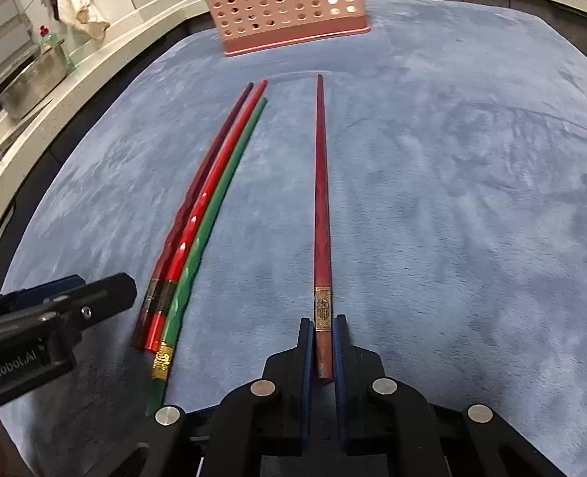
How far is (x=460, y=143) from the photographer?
6.42 inches

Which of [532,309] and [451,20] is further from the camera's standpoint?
[451,20]

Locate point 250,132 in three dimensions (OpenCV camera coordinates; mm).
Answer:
(-33, -79, 219)

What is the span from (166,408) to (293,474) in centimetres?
6.5

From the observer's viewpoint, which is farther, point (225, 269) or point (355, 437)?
point (225, 269)

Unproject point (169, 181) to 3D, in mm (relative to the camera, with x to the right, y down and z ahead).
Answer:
(-93, -43, 215)

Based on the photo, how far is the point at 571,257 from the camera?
0.105 meters

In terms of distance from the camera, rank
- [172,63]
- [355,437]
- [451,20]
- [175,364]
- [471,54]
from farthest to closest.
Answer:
[172,63] > [451,20] > [471,54] > [175,364] > [355,437]

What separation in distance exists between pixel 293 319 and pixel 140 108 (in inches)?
13.49

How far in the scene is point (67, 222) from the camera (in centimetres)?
24.0

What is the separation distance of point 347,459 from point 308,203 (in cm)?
12.6

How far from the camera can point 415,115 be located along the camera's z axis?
187 mm

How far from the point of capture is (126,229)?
20.1cm

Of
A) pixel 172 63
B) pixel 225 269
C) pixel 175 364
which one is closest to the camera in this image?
pixel 175 364

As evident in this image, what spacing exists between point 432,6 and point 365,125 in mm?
349

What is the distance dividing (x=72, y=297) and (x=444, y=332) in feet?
0.515

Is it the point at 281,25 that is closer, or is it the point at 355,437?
the point at 355,437

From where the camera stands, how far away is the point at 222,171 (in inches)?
7.82

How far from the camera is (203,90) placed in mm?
296

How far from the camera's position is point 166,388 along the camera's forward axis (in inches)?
5.07

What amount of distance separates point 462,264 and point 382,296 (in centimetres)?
4.0

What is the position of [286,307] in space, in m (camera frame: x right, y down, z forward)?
(-0.003, 0.031, 0.136)

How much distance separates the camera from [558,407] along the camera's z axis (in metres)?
0.074
